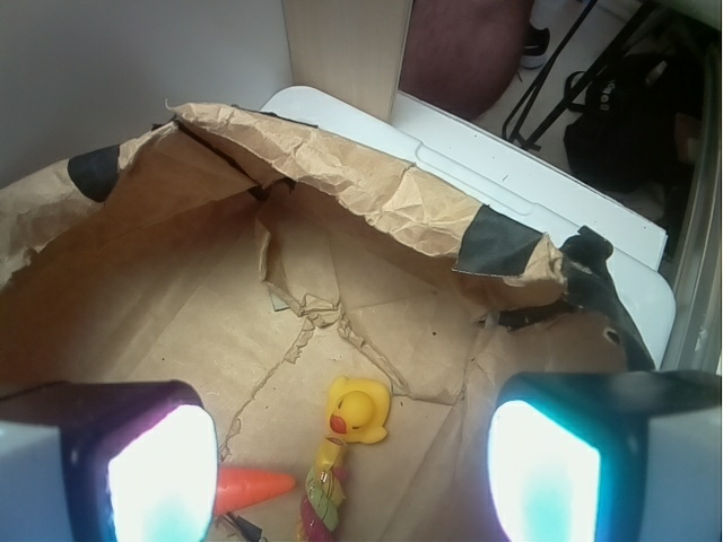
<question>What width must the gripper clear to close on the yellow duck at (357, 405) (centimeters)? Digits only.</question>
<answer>3.1</answer>
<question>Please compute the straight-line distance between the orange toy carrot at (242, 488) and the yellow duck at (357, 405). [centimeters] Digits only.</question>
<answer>6.3</answer>
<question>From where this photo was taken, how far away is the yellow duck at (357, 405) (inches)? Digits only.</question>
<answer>6.9</answer>
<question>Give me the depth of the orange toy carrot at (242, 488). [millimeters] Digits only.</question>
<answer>162</answer>
